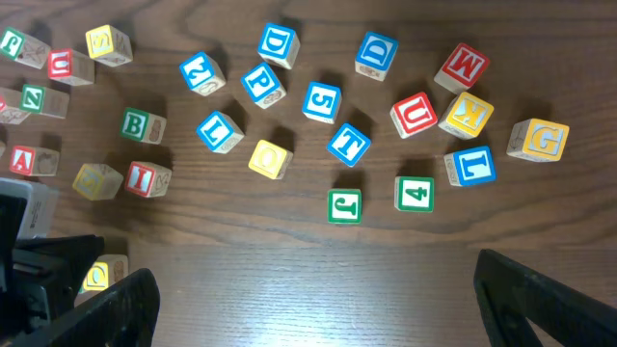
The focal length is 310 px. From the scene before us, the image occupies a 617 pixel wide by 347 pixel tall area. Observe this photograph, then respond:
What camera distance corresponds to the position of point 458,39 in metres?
0.301

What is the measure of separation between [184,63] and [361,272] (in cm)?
27.4

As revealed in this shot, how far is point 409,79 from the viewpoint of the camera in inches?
12.10

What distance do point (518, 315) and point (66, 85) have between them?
1.540ft

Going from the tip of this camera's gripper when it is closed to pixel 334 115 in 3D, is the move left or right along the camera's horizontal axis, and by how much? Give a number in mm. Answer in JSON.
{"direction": "right", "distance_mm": 27}

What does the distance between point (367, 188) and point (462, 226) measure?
0.314ft

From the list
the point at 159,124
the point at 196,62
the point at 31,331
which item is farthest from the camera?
the point at 159,124

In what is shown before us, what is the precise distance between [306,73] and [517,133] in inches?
8.14

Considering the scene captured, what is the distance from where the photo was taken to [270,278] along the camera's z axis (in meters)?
0.327

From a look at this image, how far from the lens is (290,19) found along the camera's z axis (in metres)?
0.327

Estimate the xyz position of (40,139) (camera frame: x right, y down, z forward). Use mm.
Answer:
(-321, -40, 375)

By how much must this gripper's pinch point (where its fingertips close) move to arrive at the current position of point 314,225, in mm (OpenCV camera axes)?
(10, 19, 225)

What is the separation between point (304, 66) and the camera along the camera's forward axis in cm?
32.4

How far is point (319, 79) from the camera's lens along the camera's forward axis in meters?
0.321

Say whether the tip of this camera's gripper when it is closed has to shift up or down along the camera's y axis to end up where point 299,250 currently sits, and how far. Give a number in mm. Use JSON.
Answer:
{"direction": "down", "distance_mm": 45}

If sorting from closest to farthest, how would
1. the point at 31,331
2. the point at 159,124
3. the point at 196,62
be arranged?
the point at 31,331, the point at 196,62, the point at 159,124

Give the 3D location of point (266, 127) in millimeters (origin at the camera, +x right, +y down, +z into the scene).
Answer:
(-41, -47, 329)

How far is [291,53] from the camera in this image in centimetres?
30.6

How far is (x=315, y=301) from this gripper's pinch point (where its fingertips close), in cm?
24.4

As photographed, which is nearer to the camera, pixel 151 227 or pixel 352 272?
pixel 352 272

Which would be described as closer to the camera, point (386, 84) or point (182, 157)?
point (386, 84)

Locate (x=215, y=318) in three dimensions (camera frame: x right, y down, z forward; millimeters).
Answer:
(-97, 158, 336)

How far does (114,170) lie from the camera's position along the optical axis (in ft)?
1.151

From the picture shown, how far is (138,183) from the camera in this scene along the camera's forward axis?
0.320m

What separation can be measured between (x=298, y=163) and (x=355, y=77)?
10.4cm

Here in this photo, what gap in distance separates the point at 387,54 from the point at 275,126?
12.9 centimetres

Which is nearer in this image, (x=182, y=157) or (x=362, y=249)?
(x=362, y=249)
